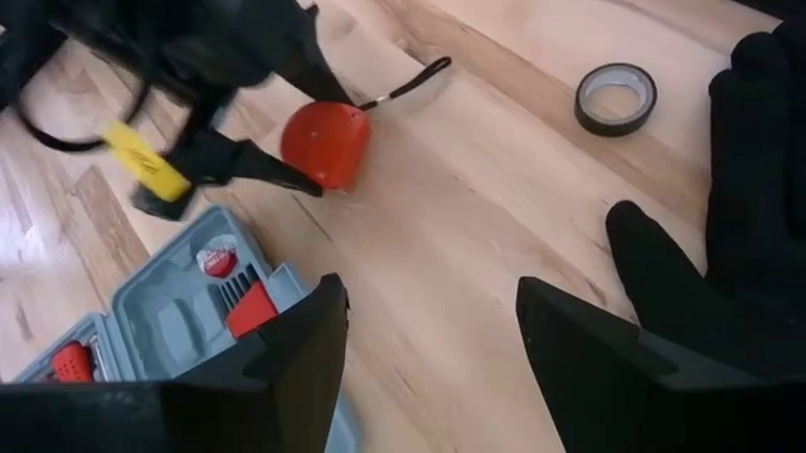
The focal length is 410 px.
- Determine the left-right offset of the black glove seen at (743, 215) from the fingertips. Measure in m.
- 0.151 m right, roughly.
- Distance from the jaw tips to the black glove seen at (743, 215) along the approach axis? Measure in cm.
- I'd say 8.5 cm.
